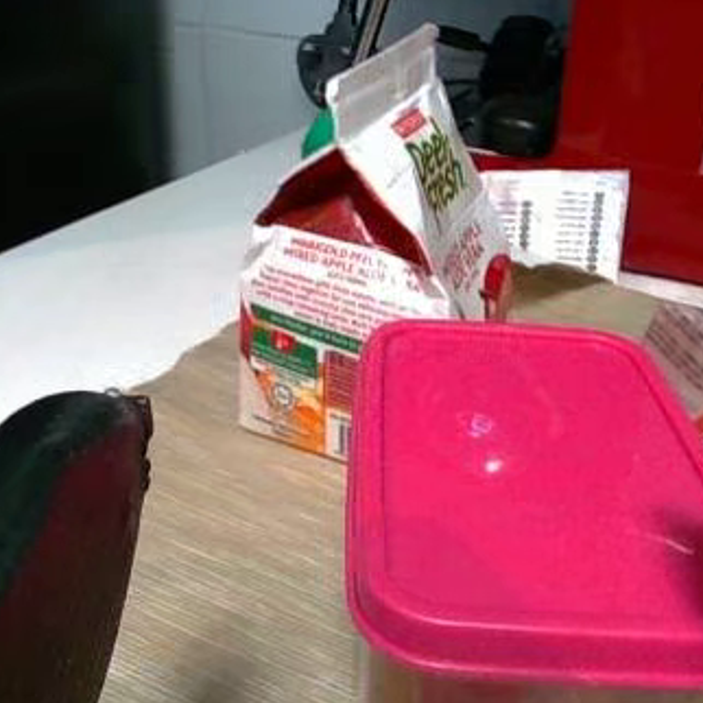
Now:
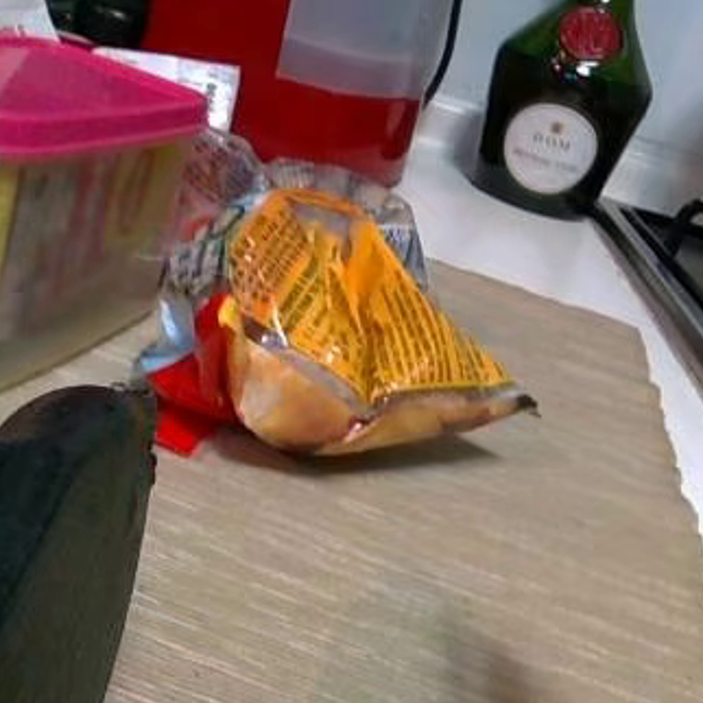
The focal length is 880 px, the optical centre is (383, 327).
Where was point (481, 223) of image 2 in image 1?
out of view
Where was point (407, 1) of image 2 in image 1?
out of view
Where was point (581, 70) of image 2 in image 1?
out of view
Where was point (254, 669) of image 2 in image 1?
out of view
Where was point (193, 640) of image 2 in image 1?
out of view
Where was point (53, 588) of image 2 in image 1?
on the gripper
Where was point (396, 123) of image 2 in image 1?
out of view
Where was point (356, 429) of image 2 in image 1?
out of view
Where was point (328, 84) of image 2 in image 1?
out of view
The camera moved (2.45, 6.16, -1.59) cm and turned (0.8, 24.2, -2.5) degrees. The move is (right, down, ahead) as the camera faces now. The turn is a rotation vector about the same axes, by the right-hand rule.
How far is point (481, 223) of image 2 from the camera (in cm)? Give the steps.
Same point in image 1: out of view, so can't triangulate
Depth by eye ~ 49.1 cm
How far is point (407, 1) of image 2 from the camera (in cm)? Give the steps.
Same point in image 1: out of view, so can't triangulate
Depth by eye ~ 43.1 cm
